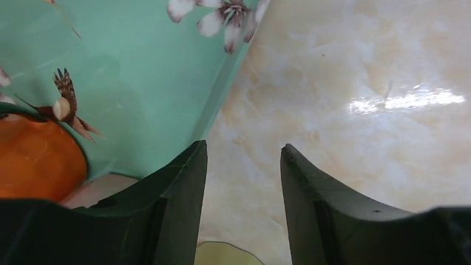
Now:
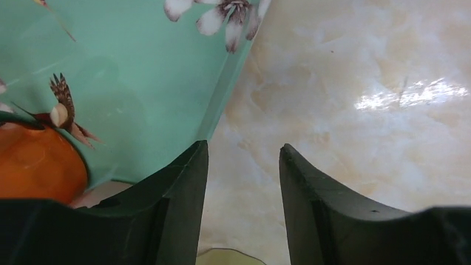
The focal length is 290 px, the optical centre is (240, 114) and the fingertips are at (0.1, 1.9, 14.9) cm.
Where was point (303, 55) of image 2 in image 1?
[296, 57]
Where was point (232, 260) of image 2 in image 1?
[224, 254]
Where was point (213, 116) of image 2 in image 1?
[210, 114]
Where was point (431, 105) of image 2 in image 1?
[414, 108]
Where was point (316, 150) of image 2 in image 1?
[307, 148]
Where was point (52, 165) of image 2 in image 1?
[53, 157]
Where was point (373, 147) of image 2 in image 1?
[359, 146]
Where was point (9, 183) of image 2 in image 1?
[12, 172]
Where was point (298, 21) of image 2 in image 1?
[292, 26]
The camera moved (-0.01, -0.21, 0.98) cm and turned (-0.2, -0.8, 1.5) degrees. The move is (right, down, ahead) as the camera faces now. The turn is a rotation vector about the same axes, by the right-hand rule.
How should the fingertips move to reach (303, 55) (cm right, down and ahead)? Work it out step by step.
Same point in image 1: (296, 57)
Lens distortion: small
With the camera's turn undone = (296, 57) rotated by (0.2, 0.8, -1.5) degrees = (299, 54)
Disparity in x = 299 − 303 = -4 px, too small to triangulate
Depth ≈ 15.2 cm
Right of the camera = (x − centre x) × depth / focal length = (303 − 240) × 15.2 / 290 = 3.3 cm
Down from the camera = (y − centre y) × depth / focal length = (55 − 114) × 15.2 / 290 = -3.1 cm
From the fingertips = (right, down, depth) − fingertips = (3.3, -3.1, 15.2) − (0.1, 1.9, 14.9) = (3.2, -5.0, 0.3) cm
Between the fingers? no
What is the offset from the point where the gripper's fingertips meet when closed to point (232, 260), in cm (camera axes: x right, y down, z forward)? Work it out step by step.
Same point in image 1: (224, 254)
Lens distortion: small
With the camera's turn undone = (224, 254) rotated by (0.2, 0.8, -1.5) degrees = (232, 253)
Disparity in y = 253 − 260 = -7 px, too small to triangulate
Depth ≈ 23.5 cm
Right of the camera ≈ -0.6 cm
Down from the camera ≈ 12.0 cm
From the fingertips = (right, down, depth) − fingertips = (-0.6, 12.0, 23.5) − (0.1, 1.9, 14.9) = (-0.7, 10.1, 8.6) cm
Between the fingers? no
